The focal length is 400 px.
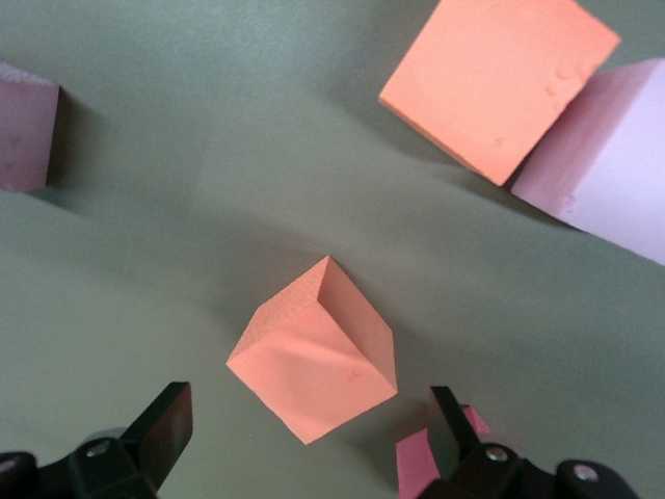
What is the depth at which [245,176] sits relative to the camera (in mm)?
227

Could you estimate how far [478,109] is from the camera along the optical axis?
0.149 m

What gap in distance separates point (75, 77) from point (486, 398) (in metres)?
0.309

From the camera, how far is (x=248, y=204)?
9.15 inches

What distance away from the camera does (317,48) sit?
202mm

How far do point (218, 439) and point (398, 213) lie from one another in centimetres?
21.1

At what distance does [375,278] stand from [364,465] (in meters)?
0.145

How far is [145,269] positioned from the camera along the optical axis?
0.833ft

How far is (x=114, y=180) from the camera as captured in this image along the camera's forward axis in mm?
236

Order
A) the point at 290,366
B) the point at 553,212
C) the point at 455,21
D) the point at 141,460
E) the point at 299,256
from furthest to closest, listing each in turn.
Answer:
the point at 299,256
the point at 290,366
the point at 553,212
the point at 455,21
the point at 141,460

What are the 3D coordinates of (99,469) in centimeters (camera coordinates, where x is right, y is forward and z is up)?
(-5.7, 9.6, -5.2)

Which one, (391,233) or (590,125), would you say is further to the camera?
(391,233)

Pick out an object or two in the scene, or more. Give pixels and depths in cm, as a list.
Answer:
- orange block [312, 363]: 19.3 cm

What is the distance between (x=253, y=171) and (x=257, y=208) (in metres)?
0.021

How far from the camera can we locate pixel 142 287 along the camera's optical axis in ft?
0.847

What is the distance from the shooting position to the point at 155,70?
214 millimetres

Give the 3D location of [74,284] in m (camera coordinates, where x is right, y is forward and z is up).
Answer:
(-0.172, 0.263, -0.020)

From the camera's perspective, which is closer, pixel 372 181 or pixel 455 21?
pixel 455 21
